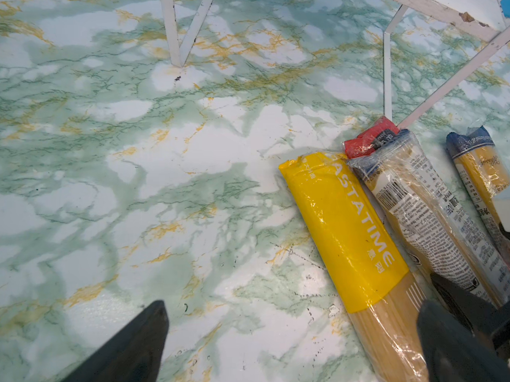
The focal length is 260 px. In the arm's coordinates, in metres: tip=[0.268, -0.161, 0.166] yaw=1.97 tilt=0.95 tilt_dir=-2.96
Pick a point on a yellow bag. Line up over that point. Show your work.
Yellow bag: at (380, 293)
Where the gripper would land: (238, 306)
Gap right in the picture ≈ 0.123 m
Gap up in the picture ≈ 0.009 m
Picture right, in the arm's axes = (cos(yaw), sin(yaw)) = (cos(1.97), sin(1.97)) = (-0.389, 0.921)
Picture up, in the arm's axes = (-sin(yaw), cos(yaw)) = (-0.921, -0.389)
Move = gap right × picture right + gap up × picture up = 0.123 × (-0.389, 0.921) + 0.009 × (-0.921, -0.389) = (-0.056, 0.110) m
New position = tip + move = (0.268, -0.161) + (-0.056, 0.110) = (0.212, -0.051) m
Length of the move = √((-0.056)² + 0.110²) = 0.123 m
Lined up before moving (within 0.02 m)? 0.123 ≥ 0.02, so no
